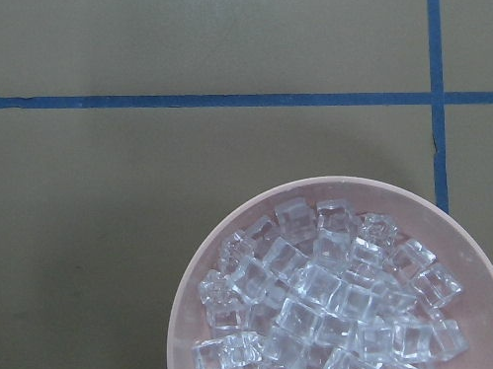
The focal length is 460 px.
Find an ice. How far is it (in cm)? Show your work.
Position in the image: (436, 286)
Edge pixels: (421, 299), (451, 273)
Size in pixels = sqrt((451 - 421)**2 + (299 - 273)**2) = 40 px
Physical size ~ 2.6 cm
Distance from the camera = focal length * physical size / size in pixels = 460 * 2.6 / 40 = 29.9 cm
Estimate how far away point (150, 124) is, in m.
0.38
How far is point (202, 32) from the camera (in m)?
0.38
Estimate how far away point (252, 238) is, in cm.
31.9
